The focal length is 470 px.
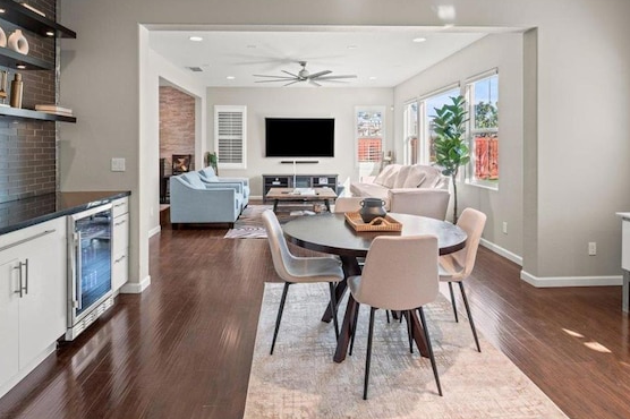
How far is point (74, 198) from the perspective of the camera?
11.1 ft

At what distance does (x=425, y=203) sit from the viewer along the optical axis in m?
5.95

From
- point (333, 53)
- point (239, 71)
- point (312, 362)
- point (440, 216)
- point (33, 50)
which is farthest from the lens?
point (239, 71)

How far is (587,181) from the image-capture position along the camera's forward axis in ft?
14.4

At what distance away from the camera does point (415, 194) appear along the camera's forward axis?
593 centimetres

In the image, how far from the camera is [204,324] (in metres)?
3.38

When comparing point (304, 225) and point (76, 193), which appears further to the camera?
point (76, 193)

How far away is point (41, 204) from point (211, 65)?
5.50 metres

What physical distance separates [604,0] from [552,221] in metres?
2.04

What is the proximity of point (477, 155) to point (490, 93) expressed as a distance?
86cm

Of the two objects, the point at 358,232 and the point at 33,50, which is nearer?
the point at 358,232

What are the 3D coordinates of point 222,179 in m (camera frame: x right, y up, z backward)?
(-1.88, 0.61, -9.52)

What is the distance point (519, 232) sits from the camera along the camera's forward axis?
5258mm

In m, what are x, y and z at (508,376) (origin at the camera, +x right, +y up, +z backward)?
(1.04, -0.90, -2.60)

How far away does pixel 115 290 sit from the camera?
3719 millimetres

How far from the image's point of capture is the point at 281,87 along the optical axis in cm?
1074

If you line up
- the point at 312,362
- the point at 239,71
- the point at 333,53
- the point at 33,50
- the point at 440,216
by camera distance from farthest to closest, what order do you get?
1. the point at 239,71
2. the point at 333,53
3. the point at 440,216
4. the point at 33,50
5. the point at 312,362

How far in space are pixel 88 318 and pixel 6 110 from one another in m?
1.46

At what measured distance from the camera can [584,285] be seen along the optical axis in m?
4.46

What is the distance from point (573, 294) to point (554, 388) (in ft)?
6.54

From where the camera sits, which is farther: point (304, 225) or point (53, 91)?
point (53, 91)

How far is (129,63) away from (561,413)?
3944 mm

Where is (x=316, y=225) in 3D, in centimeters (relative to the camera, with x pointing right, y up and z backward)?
(1, -11, -316)
